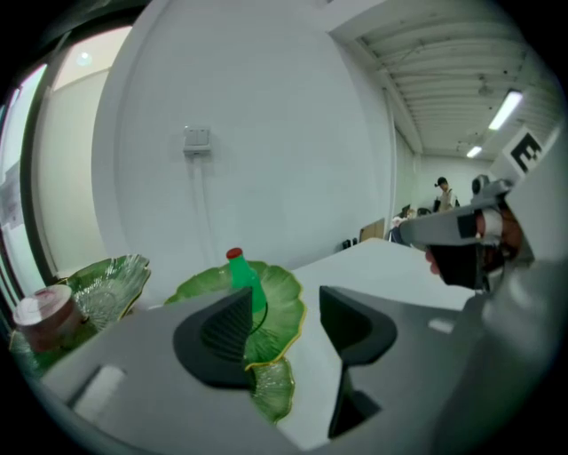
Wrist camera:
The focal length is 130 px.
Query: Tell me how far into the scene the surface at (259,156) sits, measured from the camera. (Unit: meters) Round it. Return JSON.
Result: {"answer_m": 0.47}
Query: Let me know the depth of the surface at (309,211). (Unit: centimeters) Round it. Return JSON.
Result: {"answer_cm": 66}
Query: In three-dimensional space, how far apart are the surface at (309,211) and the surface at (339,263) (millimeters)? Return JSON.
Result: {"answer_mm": 283}
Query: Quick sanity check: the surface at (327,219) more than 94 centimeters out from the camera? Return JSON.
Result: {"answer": false}
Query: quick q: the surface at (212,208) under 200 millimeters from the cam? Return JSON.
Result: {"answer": false}
